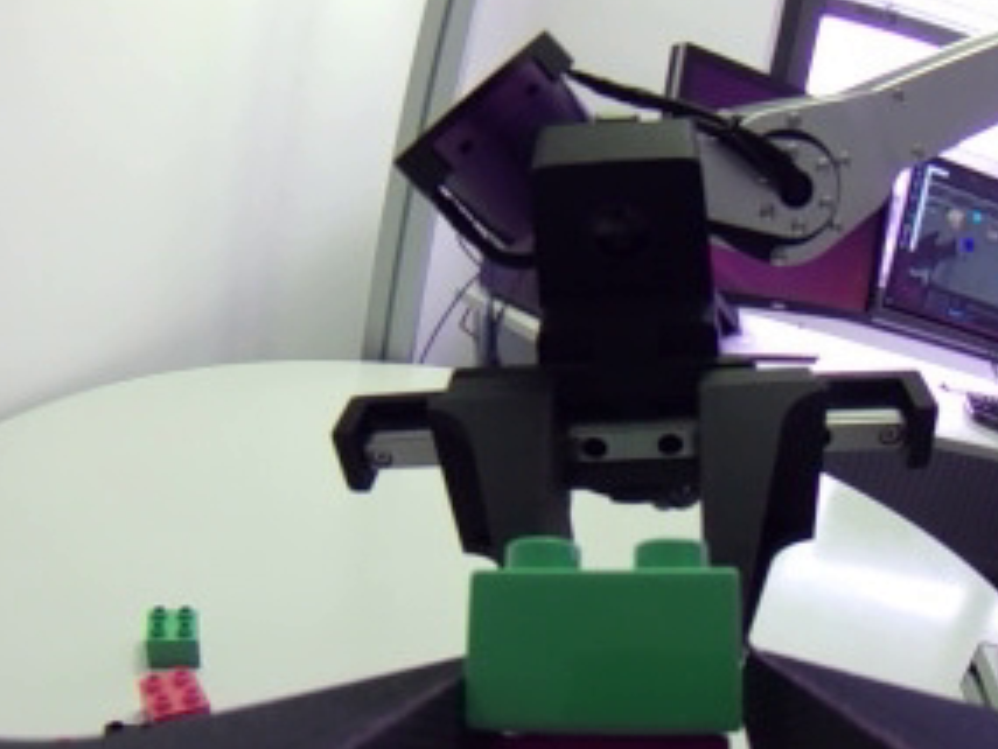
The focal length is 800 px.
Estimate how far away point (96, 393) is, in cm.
70.3
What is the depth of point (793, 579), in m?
0.653
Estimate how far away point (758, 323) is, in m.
1.771
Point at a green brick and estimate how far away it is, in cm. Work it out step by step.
Pixel: (607, 645)
Endpoints: (470, 636), (740, 636)
Size in pixels = 740 - 470 = 270 px
True size ≈ 3.1 cm
Depth = focal length × true size / size in pixels = 800 × 3.1 / 270 = 9.2 cm
